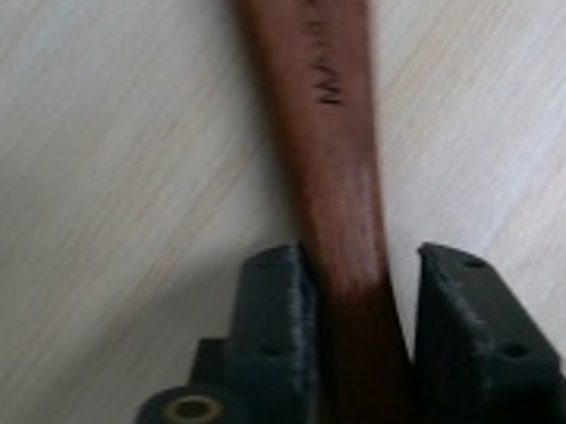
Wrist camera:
<question>Does the spot at x=300, y=413 lie farther from the camera than the spot at x=306, y=177? (Y/N)</question>
<answer>N</answer>
<question>Estimate how far from the lens the spot at x=180, y=54 is. In millimetres, please. Number only.</question>
<answer>113</answer>
<question>Estimate, in the real 3D scene, the distance from the spot at x=39, y=95 to the spot at x=180, y=54. In millimetres, please. Number only.</question>
<answer>23</answer>
